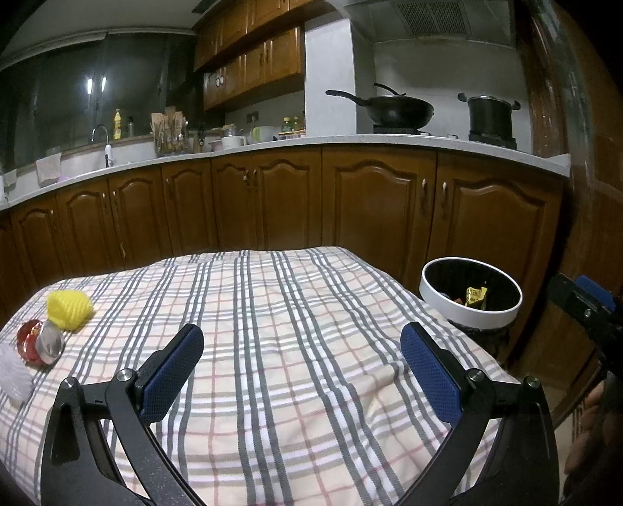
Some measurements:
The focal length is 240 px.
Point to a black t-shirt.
I can't answer that: there isn't a black t-shirt in the photo.
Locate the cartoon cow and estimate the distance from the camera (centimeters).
I can't answer that: there isn't a cartoon cow in the photo.
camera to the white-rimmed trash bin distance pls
Depth: 26.7 cm.
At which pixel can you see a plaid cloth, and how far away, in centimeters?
(272, 331), 29.7 cm
